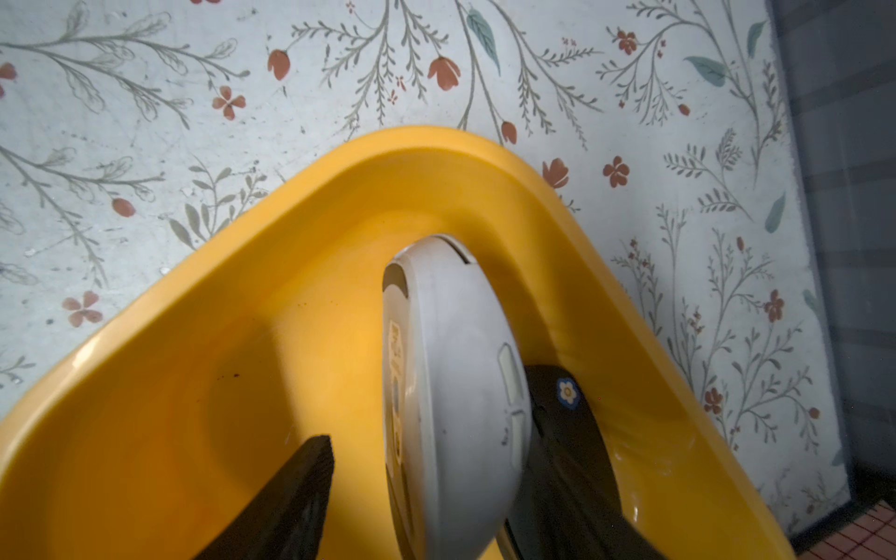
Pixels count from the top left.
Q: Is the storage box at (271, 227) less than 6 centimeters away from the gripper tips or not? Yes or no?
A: no
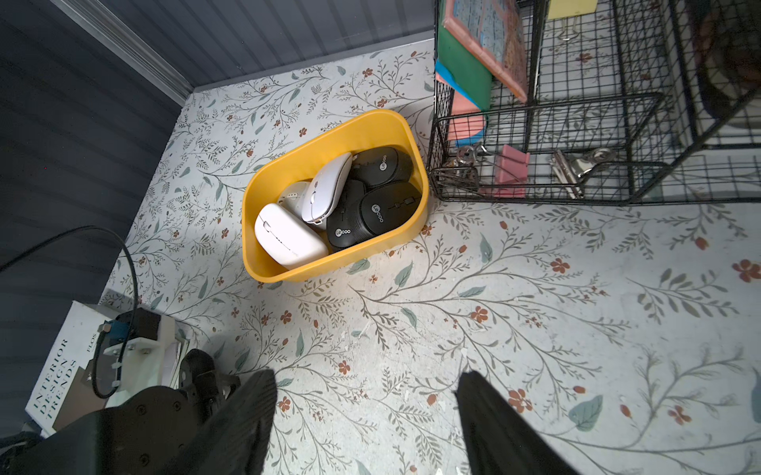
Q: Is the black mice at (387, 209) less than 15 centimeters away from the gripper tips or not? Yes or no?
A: no
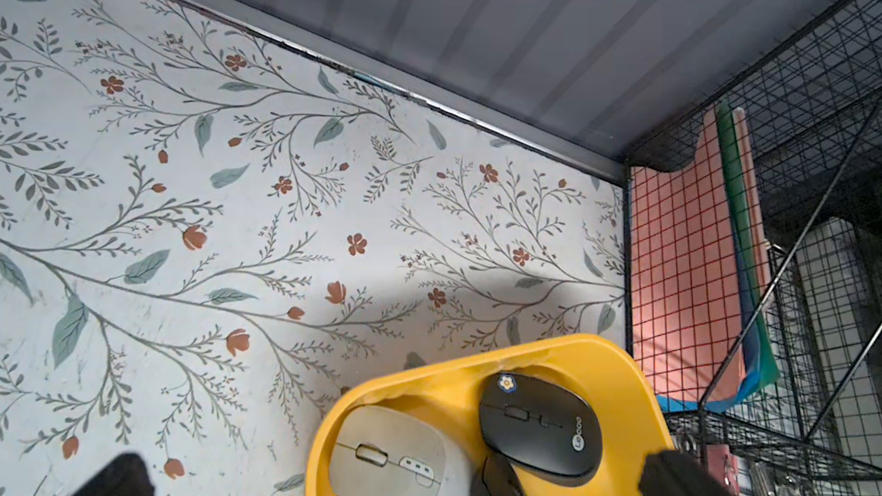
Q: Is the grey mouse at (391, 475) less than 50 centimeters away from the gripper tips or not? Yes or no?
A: yes
